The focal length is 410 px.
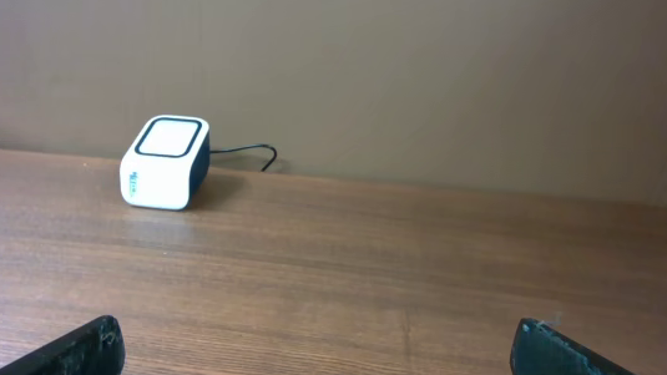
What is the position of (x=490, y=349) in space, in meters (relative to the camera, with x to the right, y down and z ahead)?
(0.131, 0.135, 0.340)

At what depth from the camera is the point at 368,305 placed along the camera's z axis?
376 millimetres

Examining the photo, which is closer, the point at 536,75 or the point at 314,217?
the point at 314,217

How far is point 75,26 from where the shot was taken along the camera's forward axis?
56.6 centimetres

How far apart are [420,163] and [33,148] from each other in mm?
638

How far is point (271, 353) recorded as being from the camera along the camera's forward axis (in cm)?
31.7

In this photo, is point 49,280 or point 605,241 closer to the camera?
point 49,280

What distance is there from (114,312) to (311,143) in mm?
366

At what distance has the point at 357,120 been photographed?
60.2cm

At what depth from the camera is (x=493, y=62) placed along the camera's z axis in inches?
21.93

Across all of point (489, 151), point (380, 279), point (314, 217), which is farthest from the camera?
point (489, 151)

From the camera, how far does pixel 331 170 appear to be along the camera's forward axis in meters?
0.639

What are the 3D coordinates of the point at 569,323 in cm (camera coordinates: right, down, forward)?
(21.7, 12.5, 37.8)

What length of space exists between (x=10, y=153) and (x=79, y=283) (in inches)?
15.62

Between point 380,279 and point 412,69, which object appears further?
point 412,69

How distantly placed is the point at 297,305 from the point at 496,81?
1.360 ft

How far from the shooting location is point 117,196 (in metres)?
0.524

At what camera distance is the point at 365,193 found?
0.590m

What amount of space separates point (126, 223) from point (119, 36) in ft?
0.941

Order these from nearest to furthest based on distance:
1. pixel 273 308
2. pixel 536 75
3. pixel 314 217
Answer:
1. pixel 273 308
2. pixel 314 217
3. pixel 536 75

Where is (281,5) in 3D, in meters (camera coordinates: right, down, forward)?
(-0.070, -0.245, 0.540)

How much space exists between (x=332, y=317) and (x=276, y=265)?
9.1cm

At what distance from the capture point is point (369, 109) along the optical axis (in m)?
0.594
